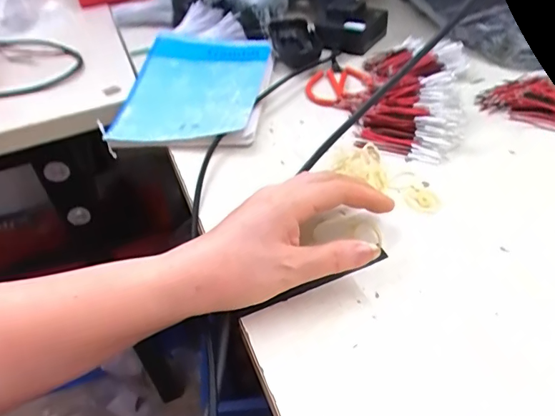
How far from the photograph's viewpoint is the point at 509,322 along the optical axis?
291mm

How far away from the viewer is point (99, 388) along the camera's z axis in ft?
3.38

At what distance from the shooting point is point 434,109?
0.44m

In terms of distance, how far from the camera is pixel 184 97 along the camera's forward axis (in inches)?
20.24

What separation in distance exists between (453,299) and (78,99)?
0.58 metres

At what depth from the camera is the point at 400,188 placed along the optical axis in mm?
394

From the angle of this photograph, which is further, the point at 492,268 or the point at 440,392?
the point at 492,268

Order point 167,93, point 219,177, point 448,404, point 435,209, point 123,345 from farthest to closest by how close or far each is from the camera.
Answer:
point 167,93 > point 219,177 > point 435,209 > point 123,345 > point 448,404

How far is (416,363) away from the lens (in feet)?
0.90

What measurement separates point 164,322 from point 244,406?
490 millimetres

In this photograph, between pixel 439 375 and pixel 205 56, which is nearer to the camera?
pixel 439 375

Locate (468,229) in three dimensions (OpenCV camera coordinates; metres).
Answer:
(0.147, 0.017, 0.353)

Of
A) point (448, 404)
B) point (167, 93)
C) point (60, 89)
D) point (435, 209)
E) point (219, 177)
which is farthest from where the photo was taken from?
point (60, 89)

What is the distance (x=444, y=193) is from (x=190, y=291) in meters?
0.23

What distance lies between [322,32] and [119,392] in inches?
34.52

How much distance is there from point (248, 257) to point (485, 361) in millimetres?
154

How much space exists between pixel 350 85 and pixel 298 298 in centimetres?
29.2

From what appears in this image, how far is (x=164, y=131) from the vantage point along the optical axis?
45.5cm

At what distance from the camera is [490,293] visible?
30.9 cm

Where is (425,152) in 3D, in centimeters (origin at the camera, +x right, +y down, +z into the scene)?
(13.5, -5.0, 41.7)

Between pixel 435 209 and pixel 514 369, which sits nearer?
pixel 514 369

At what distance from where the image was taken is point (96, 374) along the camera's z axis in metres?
1.03

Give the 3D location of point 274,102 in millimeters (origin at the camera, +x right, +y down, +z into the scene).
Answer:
(-4, -117, 511)
